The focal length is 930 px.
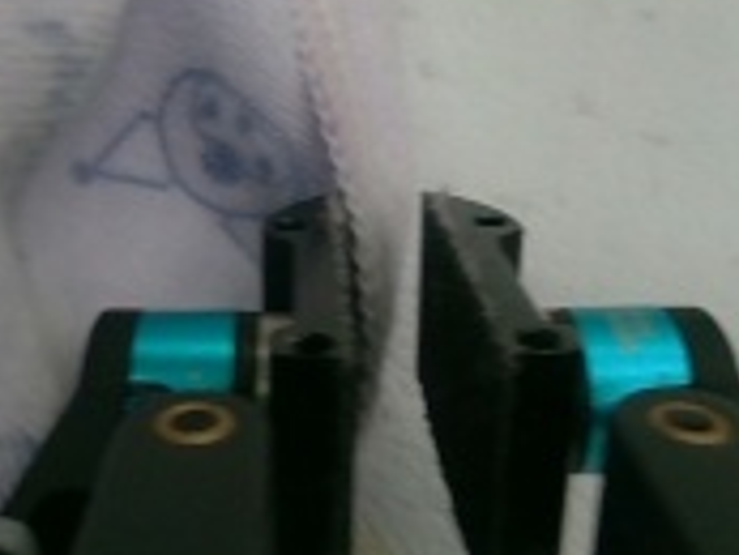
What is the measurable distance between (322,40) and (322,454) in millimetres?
52

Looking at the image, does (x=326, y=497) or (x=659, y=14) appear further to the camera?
(x=659, y=14)

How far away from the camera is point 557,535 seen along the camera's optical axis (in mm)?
80

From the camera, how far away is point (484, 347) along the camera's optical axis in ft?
0.263

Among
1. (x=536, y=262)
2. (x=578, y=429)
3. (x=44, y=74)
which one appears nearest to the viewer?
(x=578, y=429)

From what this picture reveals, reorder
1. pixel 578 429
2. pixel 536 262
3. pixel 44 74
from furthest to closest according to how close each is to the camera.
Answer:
pixel 536 262, pixel 44 74, pixel 578 429

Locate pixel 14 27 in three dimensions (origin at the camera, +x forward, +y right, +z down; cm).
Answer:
(10.1, -4.0, -2.8)

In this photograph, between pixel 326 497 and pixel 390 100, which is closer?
pixel 326 497

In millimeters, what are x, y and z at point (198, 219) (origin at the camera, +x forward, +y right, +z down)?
(107, -20, -7)

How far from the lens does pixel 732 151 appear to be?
0.468ft

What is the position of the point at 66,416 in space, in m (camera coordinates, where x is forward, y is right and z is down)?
(0.071, -0.024, 0.011)

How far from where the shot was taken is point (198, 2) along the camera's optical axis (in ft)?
0.355

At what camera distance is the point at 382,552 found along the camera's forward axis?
11.5 centimetres

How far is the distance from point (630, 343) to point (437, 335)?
2.1cm

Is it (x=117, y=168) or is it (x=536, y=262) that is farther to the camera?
(x=536, y=262)

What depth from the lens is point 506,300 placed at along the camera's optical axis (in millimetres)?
82

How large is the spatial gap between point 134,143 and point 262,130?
0.016 m

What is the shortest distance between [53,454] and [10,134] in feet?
0.156

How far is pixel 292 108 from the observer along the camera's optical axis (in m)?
0.104

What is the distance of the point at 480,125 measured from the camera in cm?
14.0

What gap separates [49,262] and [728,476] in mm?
73

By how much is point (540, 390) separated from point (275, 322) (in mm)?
23

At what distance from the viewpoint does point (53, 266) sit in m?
0.103
